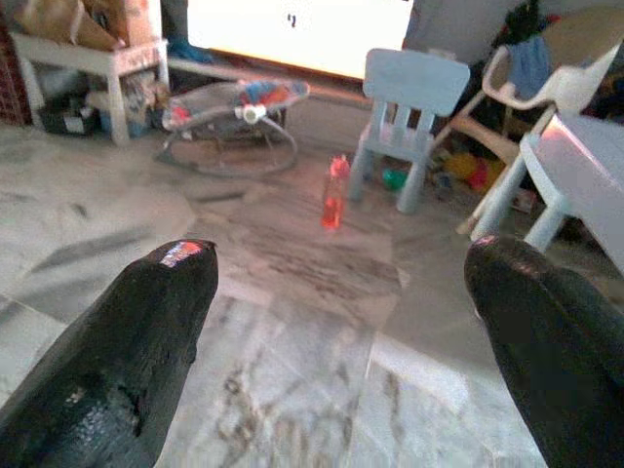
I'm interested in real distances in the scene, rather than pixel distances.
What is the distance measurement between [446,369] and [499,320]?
1.074 meters

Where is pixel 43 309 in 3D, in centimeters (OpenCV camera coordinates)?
(-70.3, 21.2, 102.8)

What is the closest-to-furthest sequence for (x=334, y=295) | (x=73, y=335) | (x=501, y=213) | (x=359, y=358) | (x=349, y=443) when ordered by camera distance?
(x=73, y=335) → (x=349, y=443) → (x=359, y=358) → (x=334, y=295) → (x=501, y=213)

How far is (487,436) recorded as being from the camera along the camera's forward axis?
0.915 metres

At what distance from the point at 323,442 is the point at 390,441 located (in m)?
0.152

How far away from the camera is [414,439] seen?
886 millimetres

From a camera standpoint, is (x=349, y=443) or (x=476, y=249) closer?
(x=476, y=249)

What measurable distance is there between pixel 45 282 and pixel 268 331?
644mm

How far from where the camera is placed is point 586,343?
64 mm

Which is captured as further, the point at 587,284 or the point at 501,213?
the point at 501,213

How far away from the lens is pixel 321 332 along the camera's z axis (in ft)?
3.588

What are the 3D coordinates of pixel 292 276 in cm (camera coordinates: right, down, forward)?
(-6.6, 15.3, 126.8)

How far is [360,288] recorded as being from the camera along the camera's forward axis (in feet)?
4.151

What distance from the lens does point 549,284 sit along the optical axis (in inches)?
2.89

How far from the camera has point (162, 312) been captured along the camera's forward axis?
6.9 cm

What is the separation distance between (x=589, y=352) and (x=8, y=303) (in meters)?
1.290

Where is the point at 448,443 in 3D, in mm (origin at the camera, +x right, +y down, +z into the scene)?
(305, 485, 889)

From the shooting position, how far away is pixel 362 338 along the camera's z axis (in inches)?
43.23

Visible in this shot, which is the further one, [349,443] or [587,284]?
[349,443]

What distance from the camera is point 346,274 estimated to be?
51.56 inches

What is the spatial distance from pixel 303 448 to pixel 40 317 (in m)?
0.738

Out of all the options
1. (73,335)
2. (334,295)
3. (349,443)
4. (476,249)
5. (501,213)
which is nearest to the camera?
(73,335)
